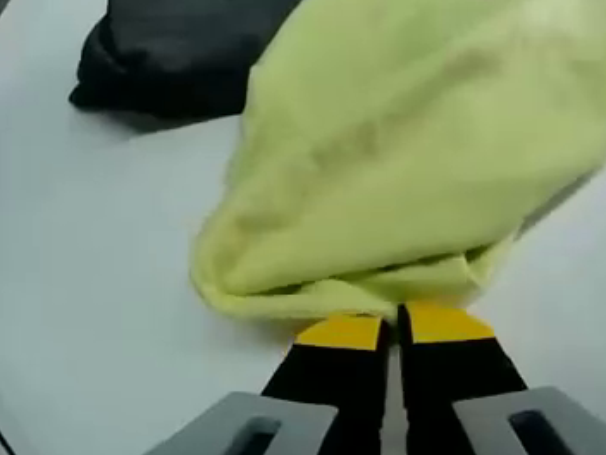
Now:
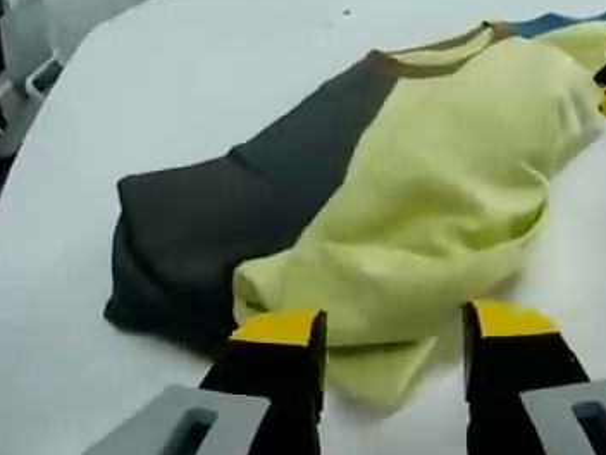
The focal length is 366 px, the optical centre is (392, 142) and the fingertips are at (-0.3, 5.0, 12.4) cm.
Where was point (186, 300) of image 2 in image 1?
[142, 78]
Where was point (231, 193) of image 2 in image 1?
[203, 5]
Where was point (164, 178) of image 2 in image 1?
out of view
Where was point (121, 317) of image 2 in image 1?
[84, 101]
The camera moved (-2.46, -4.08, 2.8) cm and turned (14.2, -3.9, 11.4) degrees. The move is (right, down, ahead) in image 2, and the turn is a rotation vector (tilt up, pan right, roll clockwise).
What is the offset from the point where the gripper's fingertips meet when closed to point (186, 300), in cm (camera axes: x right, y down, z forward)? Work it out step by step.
Match in image 1: (142, 78)
Lens distortion: too large to triangulate
Depth by eye ≈ 13.2 cm
Right of the camera ≈ -9.1 cm
Down from the camera ≈ 7.0 cm
Offset = (right, down, depth) - fingertips = (-9.1, 7.0, 13.2) - (-0.3, 5.0, 12.4) = (-8.8, 2.0, 0.8) cm
Between the fingers? no
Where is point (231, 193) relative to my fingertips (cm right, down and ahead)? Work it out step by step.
Match in image 1: (203, 5)
Lens distortion: too large to triangulate
Depth by eye ≈ 19.6 cm
Right of the camera ≈ -9.3 cm
Down from the camera ≈ 3.0 cm
Offset = (right, down, depth) - fingertips = (-9.3, 3.0, 19.6) - (-0.3, 5.0, 12.4) = (-9.0, -2.0, 7.2) cm
Between the fingers? no
